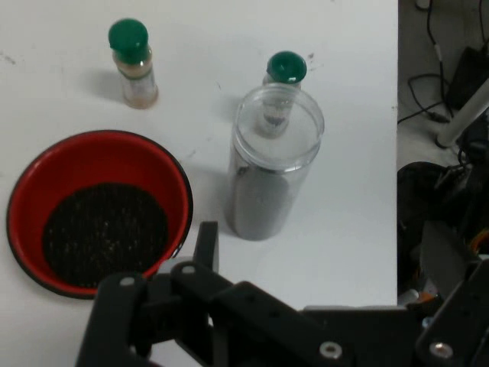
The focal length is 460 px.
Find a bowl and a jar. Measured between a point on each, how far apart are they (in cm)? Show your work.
Bowl: pixel (99, 138), depth ~ 43.2 cm
Jar: pixel (272, 167), depth ~ 31.2 cm
Offset in the image plane ~ 15.7 cm
Depth offset = 43.2 - 31.2 = 12.0 cm
Total distance = sqrt(offset in the image plane**2 + depth offset**2) = sqrt(15.7**2 + 12.0**2) = 19.8 cm
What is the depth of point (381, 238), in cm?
47.5
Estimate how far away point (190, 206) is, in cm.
41.1
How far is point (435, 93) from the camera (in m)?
1.237
